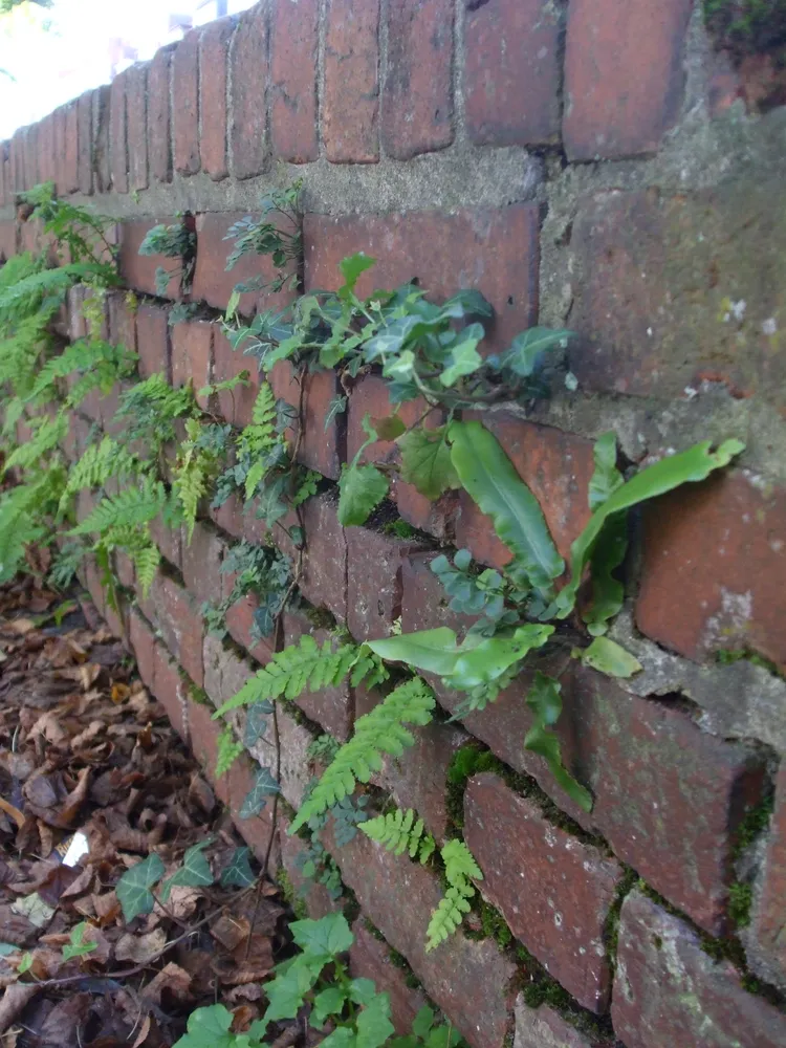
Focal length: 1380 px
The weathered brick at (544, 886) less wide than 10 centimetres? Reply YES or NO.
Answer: YES
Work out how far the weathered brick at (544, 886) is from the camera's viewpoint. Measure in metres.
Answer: 0.771 metres
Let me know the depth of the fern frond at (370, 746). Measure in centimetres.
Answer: 84.2 centimetres
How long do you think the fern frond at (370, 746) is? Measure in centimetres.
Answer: 12.4 centimetres
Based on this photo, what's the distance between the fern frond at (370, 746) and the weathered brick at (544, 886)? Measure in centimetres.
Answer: 13.8 centimetres
